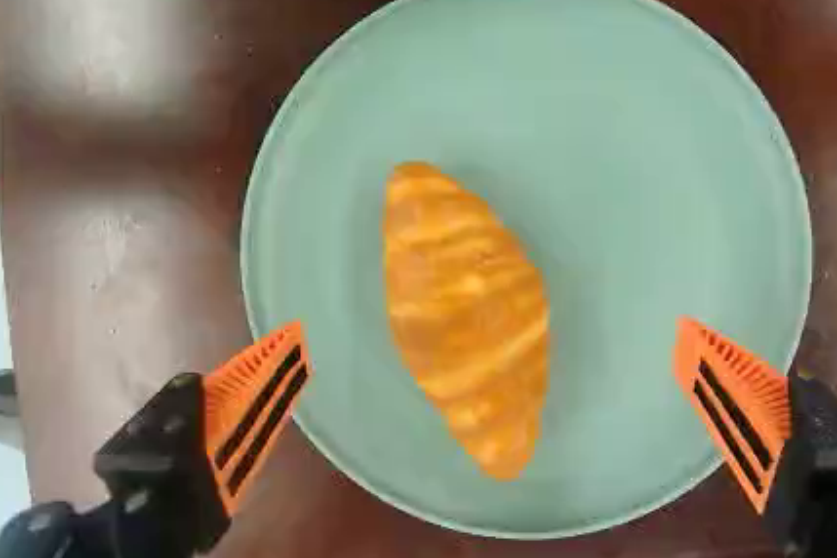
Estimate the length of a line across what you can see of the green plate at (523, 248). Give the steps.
Physical size ≈ 25.3 cm
Edges: (359, 481), (687, 19)
Size in the image = √((687 − 359)² + (481 − 19)²) = 567 px
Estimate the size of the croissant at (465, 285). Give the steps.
Physical size ≈ 10.8 cm
Edges: (465, 190), (465, 447)
Size in the image = 447 − 190 = 257 px
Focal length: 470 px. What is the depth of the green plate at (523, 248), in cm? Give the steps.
Distance = focal length × physical size ÷ size in the image = 470 × 25.3 ÷ 567 = 21.0 cm
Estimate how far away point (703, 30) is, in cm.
21.6
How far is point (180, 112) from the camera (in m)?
0.23
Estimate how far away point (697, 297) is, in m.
0.21
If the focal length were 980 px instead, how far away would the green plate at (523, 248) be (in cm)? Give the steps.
Distance = focal length × physical size ÷ size in the image = 980 × 25.3 ÷ 567 = 43.7 cm
